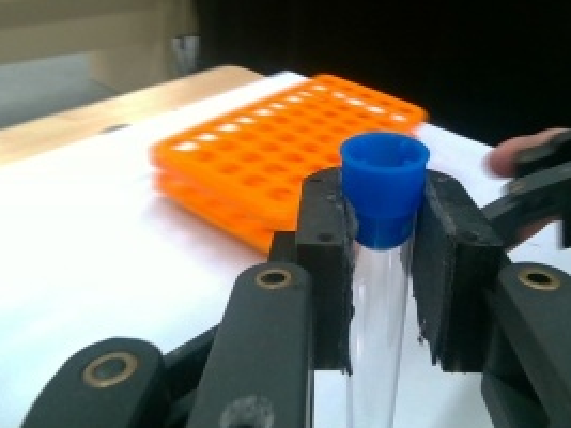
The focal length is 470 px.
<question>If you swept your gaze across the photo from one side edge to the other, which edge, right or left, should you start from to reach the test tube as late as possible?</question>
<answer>Left.</answer>
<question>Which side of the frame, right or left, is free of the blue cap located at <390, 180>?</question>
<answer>Left.</answer>
